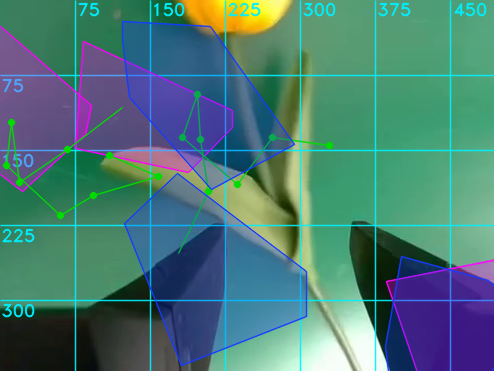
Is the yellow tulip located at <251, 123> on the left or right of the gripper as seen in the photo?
Left.
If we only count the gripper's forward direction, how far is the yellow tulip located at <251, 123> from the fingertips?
Approximately 0.028 m.
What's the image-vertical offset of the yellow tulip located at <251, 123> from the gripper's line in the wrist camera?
Up by 0.033 m.
